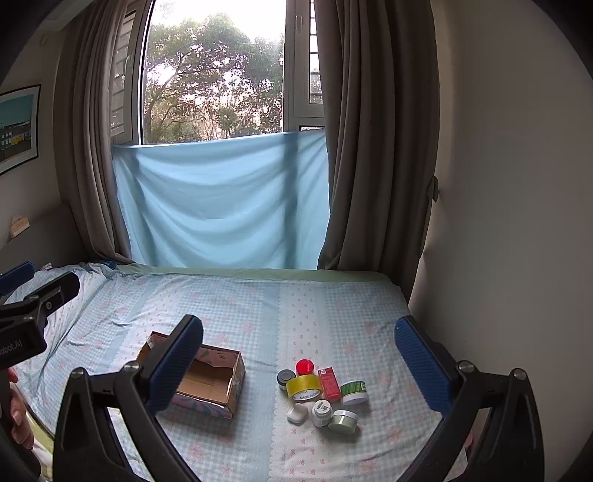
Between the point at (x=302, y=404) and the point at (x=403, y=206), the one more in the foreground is the point at (x=302, y=404).
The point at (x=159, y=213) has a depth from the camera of one hundred eleven centimetres.
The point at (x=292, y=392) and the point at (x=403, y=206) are eighty-one centimetres apart.
